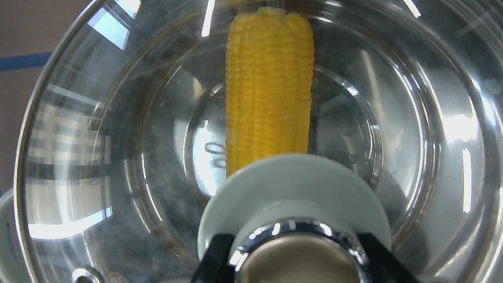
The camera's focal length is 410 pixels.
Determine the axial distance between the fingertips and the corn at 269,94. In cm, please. About 6.6 centimetres along the axis.
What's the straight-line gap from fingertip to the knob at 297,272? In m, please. I estimate 0.031 metres.
